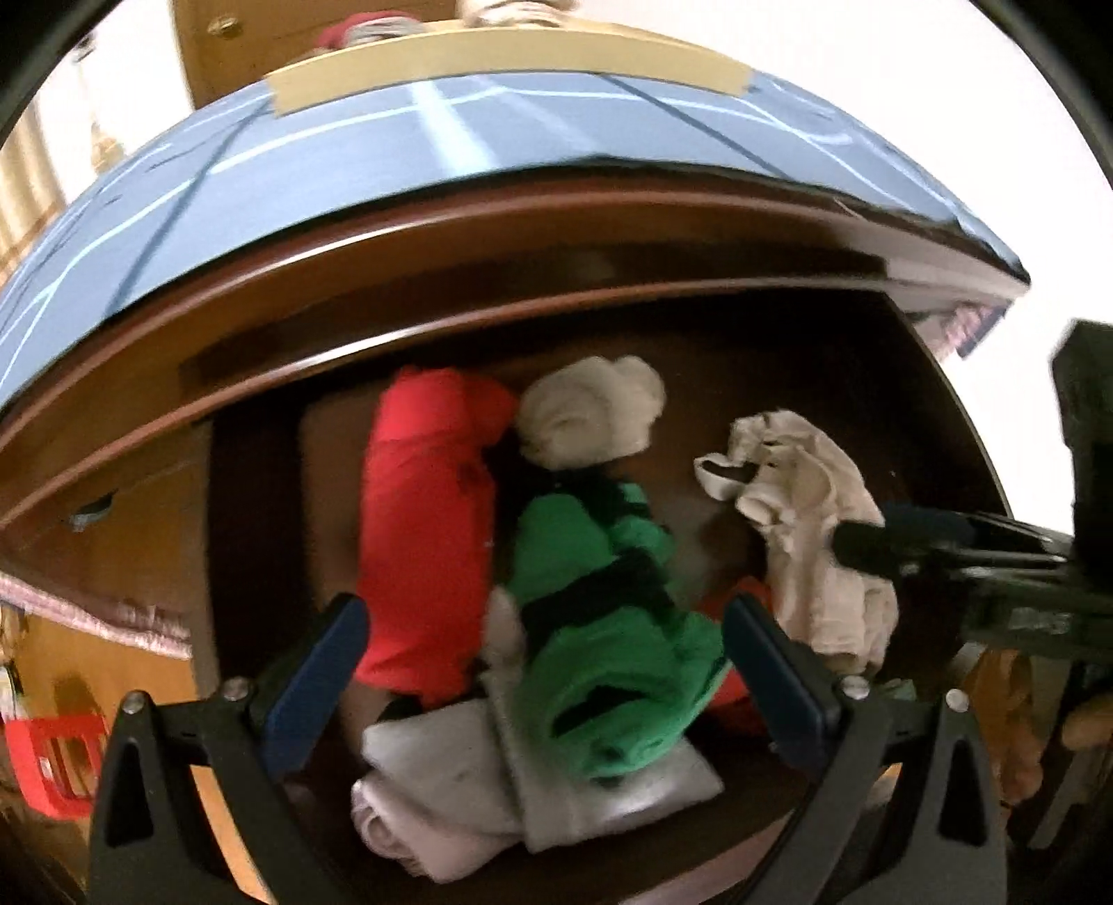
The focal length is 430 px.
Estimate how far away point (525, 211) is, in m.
0.09
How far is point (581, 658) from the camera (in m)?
0.11
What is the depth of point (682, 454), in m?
0.23
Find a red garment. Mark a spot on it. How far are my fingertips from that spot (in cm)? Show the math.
Where the fingertips would meet: at (544, 587), depth ≈ 13.1 cm
Red garment: at (426, 514), depth ≈ 15.7 cm
Forward = object depth − fingertip depth = 15.7 − 13.1 = 2.6 cm
Right of the fingertips ≈ -4.5 cm
Down from the fingertips ≈ -2.1 cm
Straight-line distance = √(forward² + right² + down²) = √(2.6² + (-4.5)² + (-2.1)²) = 5.6 cm
